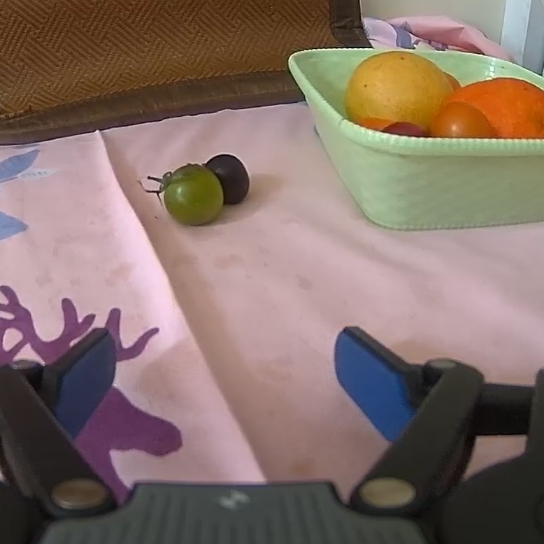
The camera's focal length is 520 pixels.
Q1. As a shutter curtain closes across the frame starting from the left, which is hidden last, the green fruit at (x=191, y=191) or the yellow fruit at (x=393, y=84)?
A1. the yellow fruit

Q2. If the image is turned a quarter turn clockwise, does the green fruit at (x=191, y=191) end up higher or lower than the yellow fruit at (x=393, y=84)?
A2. higher

